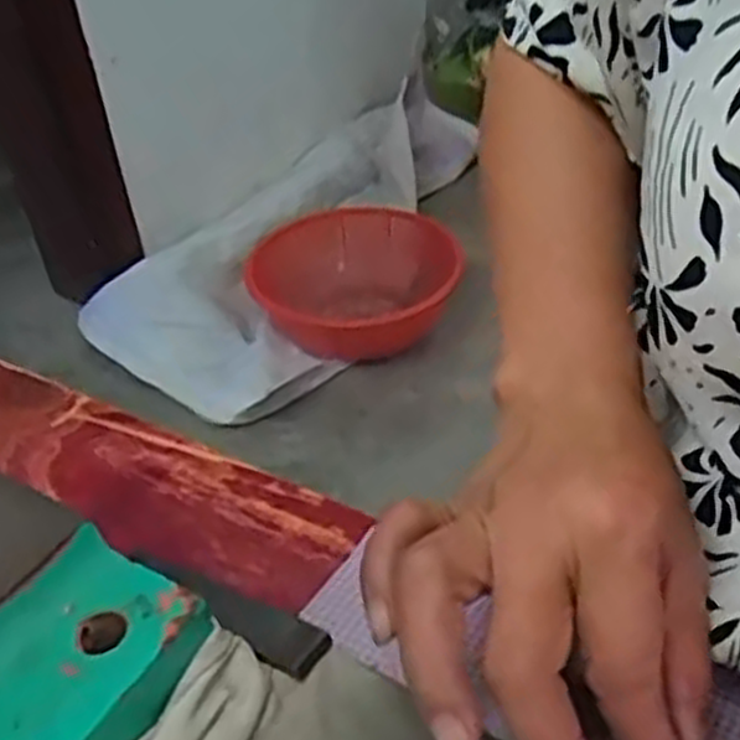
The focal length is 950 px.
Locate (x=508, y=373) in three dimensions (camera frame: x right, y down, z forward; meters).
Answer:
(0.049, 0.001, 0.334)

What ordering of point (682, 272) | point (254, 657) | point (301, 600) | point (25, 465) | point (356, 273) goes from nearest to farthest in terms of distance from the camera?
1. point (682, 272)
2. point (254, 657)
3. point (301, 600)
4. point (25, 465)
5. point (356, 273)

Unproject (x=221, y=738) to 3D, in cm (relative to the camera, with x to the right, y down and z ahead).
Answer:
(-4.4, 11.0, 28.1)

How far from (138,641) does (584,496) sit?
5.35 inches

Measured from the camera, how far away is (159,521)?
38.9 centimetres

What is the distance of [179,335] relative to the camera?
5.983 feet

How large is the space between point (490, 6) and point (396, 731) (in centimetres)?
256.6

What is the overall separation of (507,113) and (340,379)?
125.3 cm

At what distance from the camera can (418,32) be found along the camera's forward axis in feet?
7.70

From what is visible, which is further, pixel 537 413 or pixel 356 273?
pixel 356 273

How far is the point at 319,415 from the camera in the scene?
1591mm

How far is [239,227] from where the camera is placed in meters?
1.96

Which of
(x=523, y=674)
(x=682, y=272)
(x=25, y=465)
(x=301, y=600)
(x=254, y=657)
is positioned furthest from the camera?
(x=25, y=465)

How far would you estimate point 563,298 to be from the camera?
0.36 m

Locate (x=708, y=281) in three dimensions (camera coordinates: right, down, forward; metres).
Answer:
(0.092, -0.024, 0.254)

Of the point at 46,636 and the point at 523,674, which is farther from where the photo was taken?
the point at 46,636

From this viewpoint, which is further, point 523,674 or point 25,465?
point 25,465

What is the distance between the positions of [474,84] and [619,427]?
2316 millimetres

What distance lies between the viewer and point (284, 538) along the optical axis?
1.251ft

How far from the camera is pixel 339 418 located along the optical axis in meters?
1.61

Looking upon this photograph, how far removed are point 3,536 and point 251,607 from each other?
8.9 cm

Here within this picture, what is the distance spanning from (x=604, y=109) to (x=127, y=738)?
0.29 m

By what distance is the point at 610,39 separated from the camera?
0.33 metres
